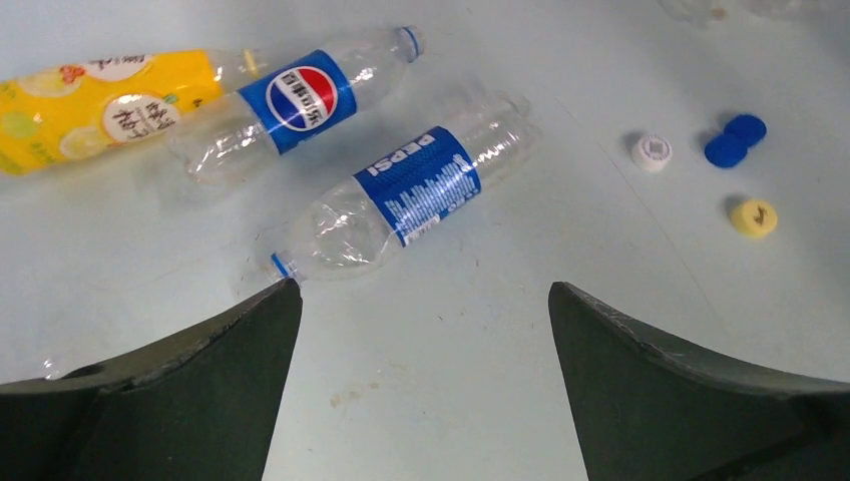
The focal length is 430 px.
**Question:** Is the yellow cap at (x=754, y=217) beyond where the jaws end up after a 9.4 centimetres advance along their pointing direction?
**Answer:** Yes.

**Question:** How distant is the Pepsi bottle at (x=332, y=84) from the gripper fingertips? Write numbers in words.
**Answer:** Twenty-five centimetres.

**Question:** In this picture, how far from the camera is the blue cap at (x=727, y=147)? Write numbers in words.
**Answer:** Thirty-seven centimetres.

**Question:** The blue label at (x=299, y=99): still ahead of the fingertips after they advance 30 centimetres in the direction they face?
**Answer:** No.

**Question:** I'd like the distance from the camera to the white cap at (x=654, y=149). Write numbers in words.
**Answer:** Thirty-seven centimetres.

